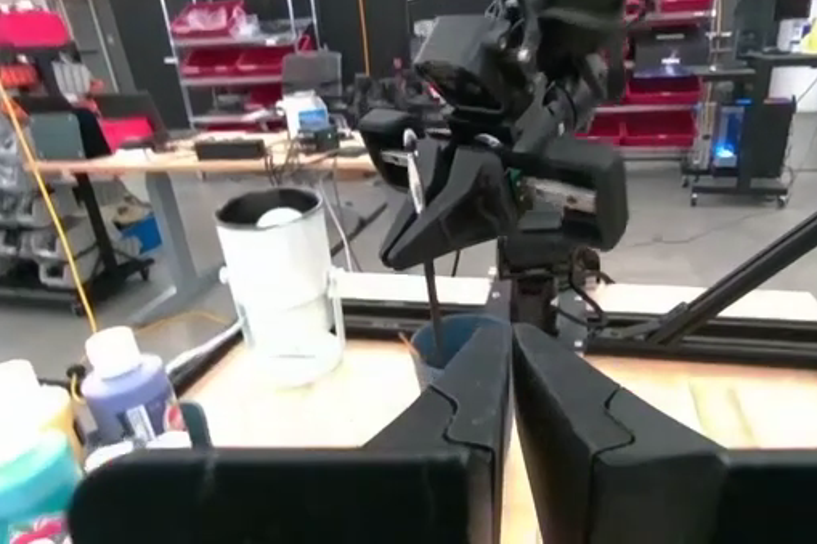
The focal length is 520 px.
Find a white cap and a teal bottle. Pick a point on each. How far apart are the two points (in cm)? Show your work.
White cap: at (111, 345), depth ≈ 34.6 cm
Teal bottle: at (15, 482), depth ≈ 27.3 cm
Offset across the image ≈ 6.0 cm
Depth offset = 34.6 − 27.3 = 7.3 cm
Total distance = √(offset across the image² + depth offset²) = √(6.0² + 7.3²) = 9.4 cm
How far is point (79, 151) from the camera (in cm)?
214.3
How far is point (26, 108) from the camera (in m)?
2.099
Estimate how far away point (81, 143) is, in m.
2.135
